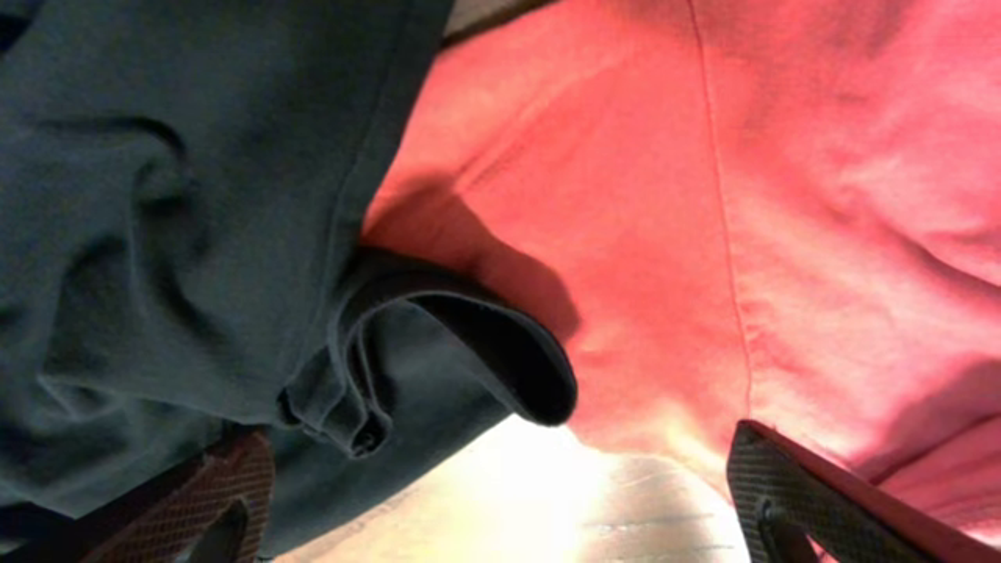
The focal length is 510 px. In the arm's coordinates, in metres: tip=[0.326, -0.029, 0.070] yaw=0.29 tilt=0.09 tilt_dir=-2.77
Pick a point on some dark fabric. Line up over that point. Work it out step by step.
Dark fabric: pixel (204, 116)
Spot straight below the gripper: (520, 276)
Gap right in the image: about -0.098 m
Gap up in the image: about 0.051 m
Image right, in the arm's axes = (cos(yaw), sin(yaw)) = (cos(0.29), sin(0.29)) = (0.958, 0.286)
Image up, in the arm's axes = (-sin(yaw), cos(yaw)) = (-0.286, 0.958)
Move = gap right * image right + gap up * image up = -0.098 * (0.958, 0.286) + 0.051 * (-0.286, 0.958) = (-0.108, 0.021) m
New position = tip + move = (0.326, -0.029) + (-0.108, 0.021) = (0.218, -0.008) m
Length of the move = sqrt((-0.108)^2 + 0.021^2) = 0.110 m
Already lined up (within 0.02 m)? 0.110 >= 0.02, so no
